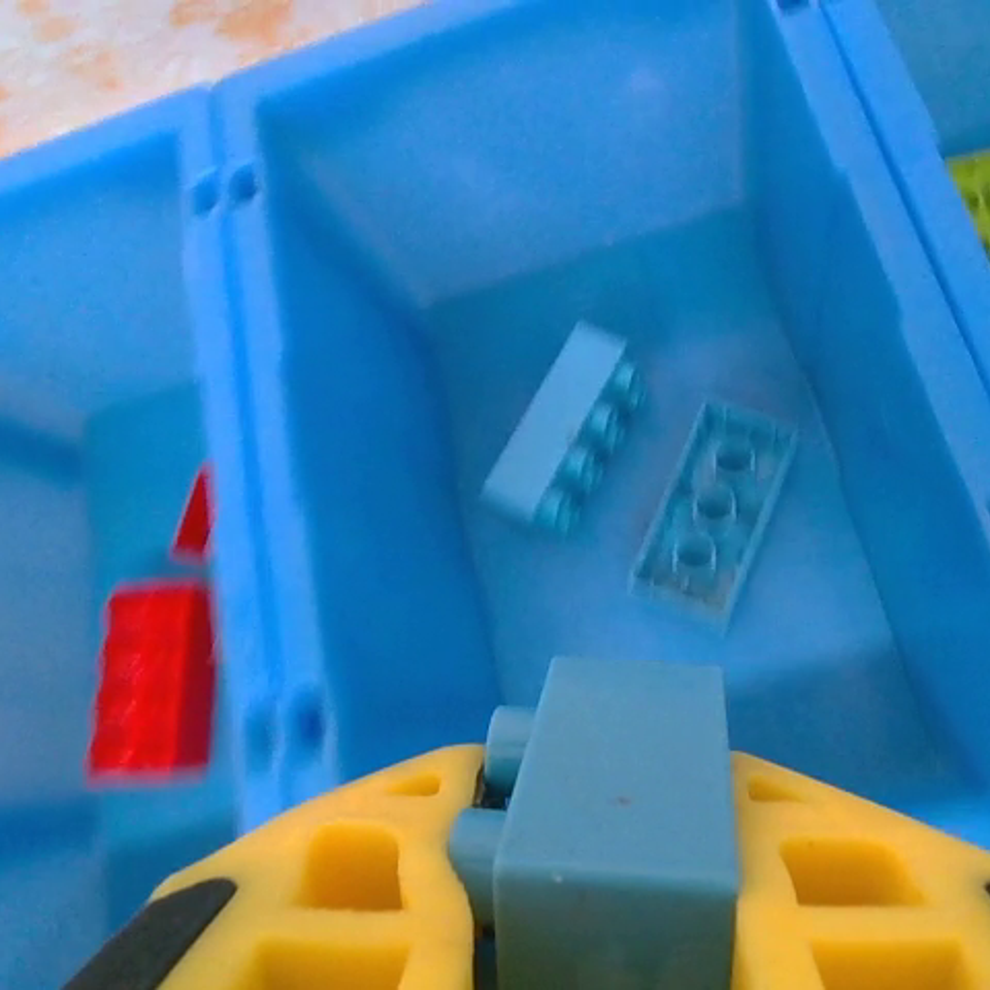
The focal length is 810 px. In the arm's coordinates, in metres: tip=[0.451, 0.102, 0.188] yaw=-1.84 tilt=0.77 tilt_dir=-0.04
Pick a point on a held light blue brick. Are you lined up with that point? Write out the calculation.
Held light blue brick: at (609, 826)
Going straight down, the gripper lands at: (723, 753)
Gap right in the image ≈ 0.006 m (as if seen from straight overhead; perspective puts the point's pixel left of the landing spot)
Gap up in the image ≈ 0.000 m
Image right, in the arm's axes = (cos(yaw), sin(yaw)) = (cos(-1.84), sin(-1.84)) = (-0.266, -0.964)
Image up, in the arm's axes = (-sin(yaw), cos(yaw)) = (0.964, -0.266)
Move = gap right × image right + gap up × image up = 0.006 × (-0.266, -0.964) + 0.000 × (0.964, -0.266) = (-0.002, -0.006) m
Target = tip + move = (0.451, 0.102) + (-0.002, -0.006) = (0.449, 0.096) m
Length of the move = √((-0.002)² + (-0.006)²) = 0.006 m
Lined up (within 0.02 m)? 0.006 < 0.02, so yes
